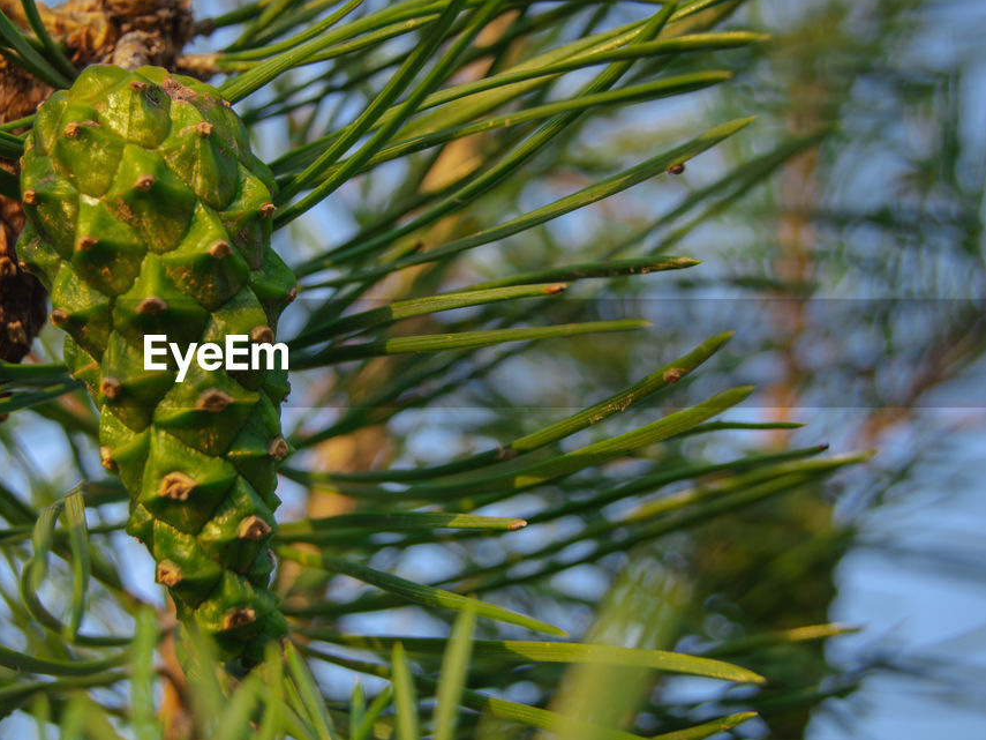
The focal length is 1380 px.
Tell me the actual length of the green pine cone seen at (x=181, y=279).
Options: 2.2 cm | 9.9 cm | 20.9 cm | 4.7 cm
4.7 cm
Guess how far the green leaf seen at (x=412, y=590) is from the lens.
Options: 11.4 cm | 21.5 cm
11.4 cm
Measure the green leaf seen at (x=412, y=590) to the green pine cone seen at (x=181, y=279), straight line.
Options: 4.8 cm | 3.2 cm
3.2 cm
